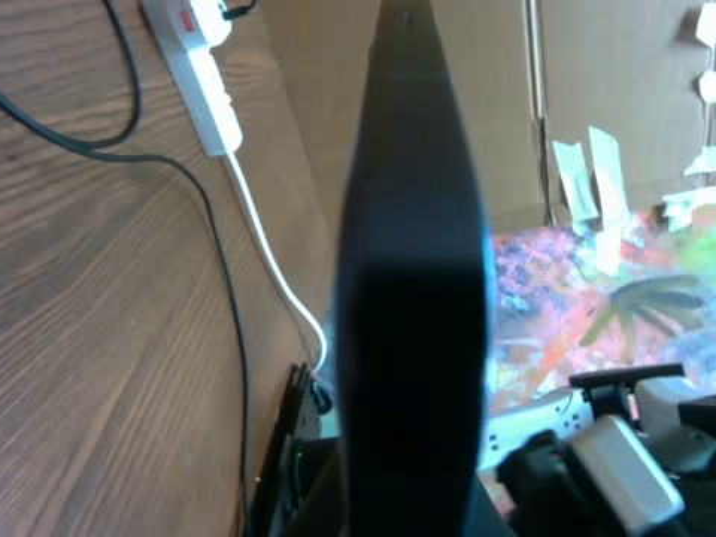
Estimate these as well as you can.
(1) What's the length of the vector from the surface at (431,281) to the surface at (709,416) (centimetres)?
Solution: 34 cm
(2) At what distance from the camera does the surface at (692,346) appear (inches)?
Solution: 42 in
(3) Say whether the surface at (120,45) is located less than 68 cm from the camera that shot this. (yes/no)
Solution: yes
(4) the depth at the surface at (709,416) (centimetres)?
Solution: 29 cm
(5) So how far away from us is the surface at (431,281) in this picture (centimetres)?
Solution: 5 cm
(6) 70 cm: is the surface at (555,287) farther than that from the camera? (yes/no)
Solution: yes
